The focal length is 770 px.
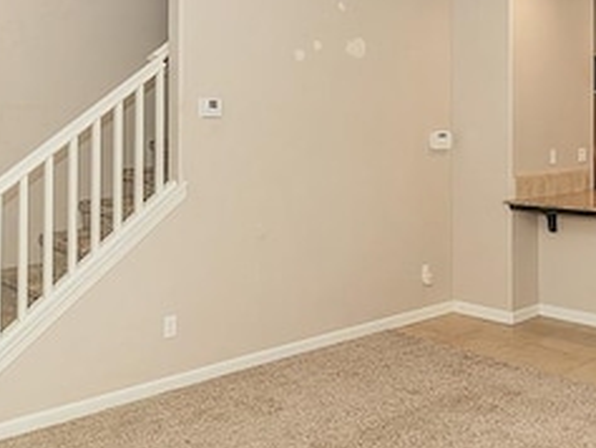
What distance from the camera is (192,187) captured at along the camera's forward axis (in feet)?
14.5

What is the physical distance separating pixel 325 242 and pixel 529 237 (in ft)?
5.55

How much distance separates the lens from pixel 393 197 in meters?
5.57

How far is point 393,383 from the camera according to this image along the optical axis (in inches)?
176

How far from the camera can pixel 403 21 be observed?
18.0 ft

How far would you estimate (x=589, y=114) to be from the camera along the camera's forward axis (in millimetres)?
6388

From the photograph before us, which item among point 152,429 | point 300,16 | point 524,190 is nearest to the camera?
point 152,429

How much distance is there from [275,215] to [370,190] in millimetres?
884

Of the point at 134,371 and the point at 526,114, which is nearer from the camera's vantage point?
the point at 134,371

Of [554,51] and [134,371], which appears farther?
[554,51]

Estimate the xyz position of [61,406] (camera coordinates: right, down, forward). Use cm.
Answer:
(-116, 88, 402)

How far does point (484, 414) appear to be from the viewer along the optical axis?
396 cm

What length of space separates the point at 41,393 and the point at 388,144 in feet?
9.21

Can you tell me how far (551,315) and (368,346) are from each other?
1.62 m

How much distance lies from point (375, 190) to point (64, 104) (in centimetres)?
219

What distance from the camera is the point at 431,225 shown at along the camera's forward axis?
231 inches

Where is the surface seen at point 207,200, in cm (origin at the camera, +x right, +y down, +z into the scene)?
(-51, -15, 448)

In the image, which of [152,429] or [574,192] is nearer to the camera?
[152,429]

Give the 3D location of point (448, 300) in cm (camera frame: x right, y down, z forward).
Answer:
(119, 58, 609)

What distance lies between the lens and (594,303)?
5601 millimetres

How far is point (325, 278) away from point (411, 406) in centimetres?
129

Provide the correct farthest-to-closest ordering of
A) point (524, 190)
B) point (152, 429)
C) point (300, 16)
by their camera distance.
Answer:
point (524, 190) > point (300, 16) > point (152, 429)

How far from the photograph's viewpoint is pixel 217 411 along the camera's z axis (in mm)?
4107
